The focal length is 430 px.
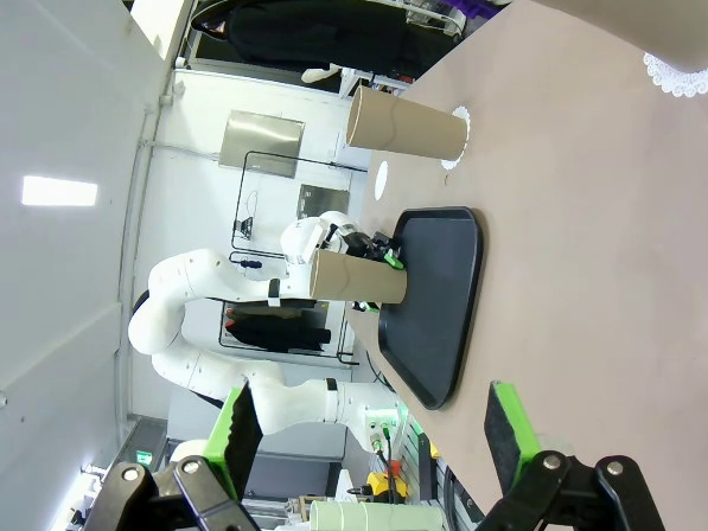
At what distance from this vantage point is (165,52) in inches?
145.69

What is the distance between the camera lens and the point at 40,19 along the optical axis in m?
1.620

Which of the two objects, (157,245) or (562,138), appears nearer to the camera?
(562,138)

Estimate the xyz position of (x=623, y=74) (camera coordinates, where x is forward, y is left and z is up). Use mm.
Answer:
(273, -214, 155)

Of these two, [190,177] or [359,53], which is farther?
[190,177]

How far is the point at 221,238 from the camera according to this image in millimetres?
4271

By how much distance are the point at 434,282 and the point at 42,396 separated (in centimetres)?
310.6

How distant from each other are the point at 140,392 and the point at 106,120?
2.920 metres

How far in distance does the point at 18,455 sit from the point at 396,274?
9.500ft

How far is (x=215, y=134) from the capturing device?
13.784ft

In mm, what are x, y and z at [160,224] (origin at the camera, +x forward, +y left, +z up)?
(4185, 2020, 432)

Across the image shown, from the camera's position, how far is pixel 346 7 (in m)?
2.042

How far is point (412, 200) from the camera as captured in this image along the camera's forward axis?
2.486 feet

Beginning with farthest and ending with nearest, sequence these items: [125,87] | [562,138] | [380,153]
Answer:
[125,87] → [380,153] → [562,138]

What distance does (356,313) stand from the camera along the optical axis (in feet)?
3.510

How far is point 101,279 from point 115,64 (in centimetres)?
186.4

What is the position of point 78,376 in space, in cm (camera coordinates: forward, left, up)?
(305.3, 234.0, -92.4)

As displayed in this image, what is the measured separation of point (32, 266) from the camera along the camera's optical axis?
2223 millimetres

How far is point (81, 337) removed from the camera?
307.6 cm

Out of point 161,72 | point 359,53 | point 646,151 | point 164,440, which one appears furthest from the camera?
point 164,440

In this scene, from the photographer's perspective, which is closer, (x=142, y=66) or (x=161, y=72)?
(x=142, y=66)

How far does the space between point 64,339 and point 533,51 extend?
3510 millimetres

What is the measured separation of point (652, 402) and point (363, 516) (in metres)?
0.631
